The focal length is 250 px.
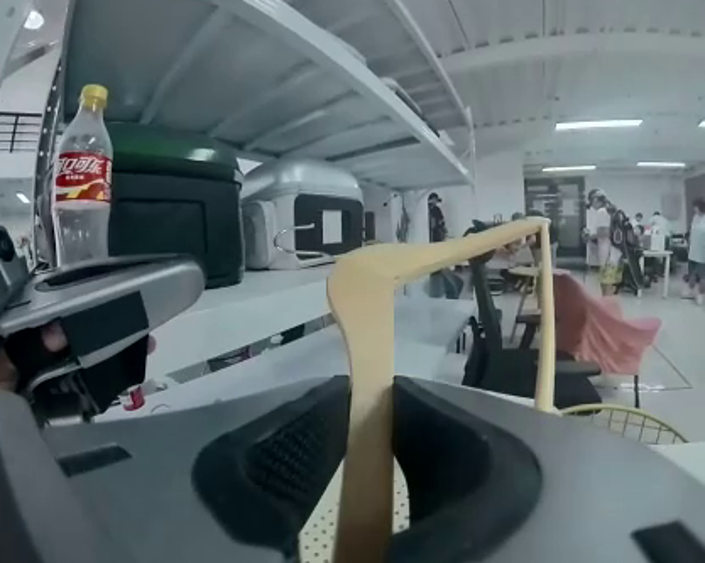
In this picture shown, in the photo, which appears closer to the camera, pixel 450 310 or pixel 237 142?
pixel 237 142

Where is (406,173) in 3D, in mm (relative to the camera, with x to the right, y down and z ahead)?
(282, -572, 1253)

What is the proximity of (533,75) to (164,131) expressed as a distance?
3439mm

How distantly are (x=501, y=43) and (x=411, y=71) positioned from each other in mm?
1741

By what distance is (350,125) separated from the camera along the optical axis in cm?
69.9

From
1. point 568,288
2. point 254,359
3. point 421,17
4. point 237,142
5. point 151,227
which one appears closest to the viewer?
point 151,227

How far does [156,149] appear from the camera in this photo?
0.266 m

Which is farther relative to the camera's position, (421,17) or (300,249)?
(421,17)

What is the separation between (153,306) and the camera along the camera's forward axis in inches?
4.50

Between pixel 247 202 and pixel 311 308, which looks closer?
pixel 311 308

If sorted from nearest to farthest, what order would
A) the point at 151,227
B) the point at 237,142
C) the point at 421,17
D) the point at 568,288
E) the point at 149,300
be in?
the point at 149,300 → the point at 151,227 → the point at 237,142 → the point at 568,288 → the point at 421,17

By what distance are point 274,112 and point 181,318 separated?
1.987ft

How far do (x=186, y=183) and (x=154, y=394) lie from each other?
668 millimetres

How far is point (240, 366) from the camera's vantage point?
0.899 m

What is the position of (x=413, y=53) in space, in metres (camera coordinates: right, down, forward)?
(0.226, -0.903, 0.763)

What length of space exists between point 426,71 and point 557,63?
7.453 ft

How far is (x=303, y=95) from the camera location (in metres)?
0.503

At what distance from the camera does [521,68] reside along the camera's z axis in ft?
5.940

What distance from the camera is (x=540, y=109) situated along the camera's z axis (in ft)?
8.388

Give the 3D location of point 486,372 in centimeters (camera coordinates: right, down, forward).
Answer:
(51.5, 37.0, 90.8)

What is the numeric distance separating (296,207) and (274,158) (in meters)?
0.579

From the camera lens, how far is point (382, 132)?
2.444 ft

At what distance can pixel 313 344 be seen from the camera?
1.107 metres
